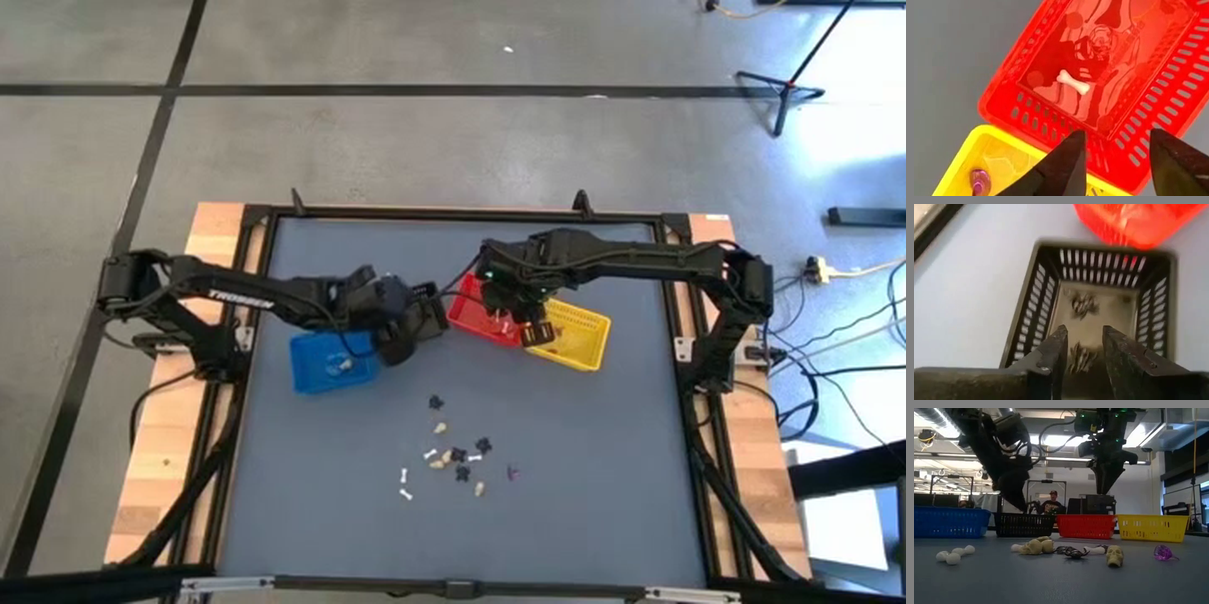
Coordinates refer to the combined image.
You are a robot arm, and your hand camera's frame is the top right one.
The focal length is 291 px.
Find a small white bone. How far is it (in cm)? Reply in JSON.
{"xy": [1073, 83], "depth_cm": 21.2}
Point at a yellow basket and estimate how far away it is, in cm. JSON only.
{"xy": [1005, 163], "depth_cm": 21.9}
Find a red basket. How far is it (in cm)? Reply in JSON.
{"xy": [1130, 54], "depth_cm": 22.0}
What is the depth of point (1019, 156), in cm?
22.0
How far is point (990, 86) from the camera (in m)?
0.15
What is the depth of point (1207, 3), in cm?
20.8
